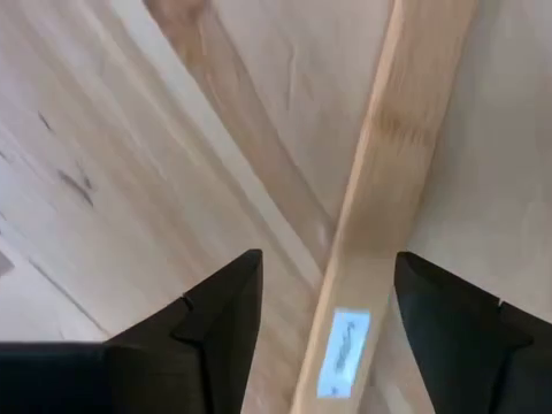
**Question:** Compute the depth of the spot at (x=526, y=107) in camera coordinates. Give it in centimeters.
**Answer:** 10.3

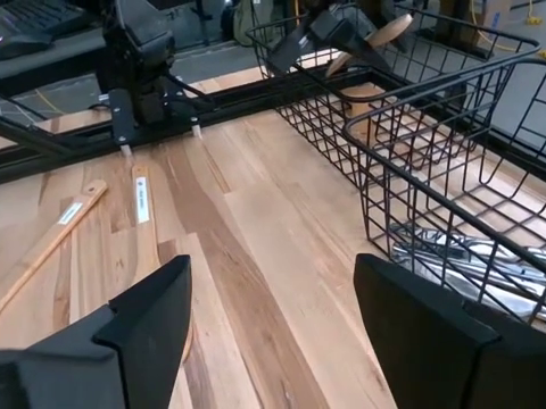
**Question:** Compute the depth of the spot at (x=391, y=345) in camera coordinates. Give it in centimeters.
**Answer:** 8.7

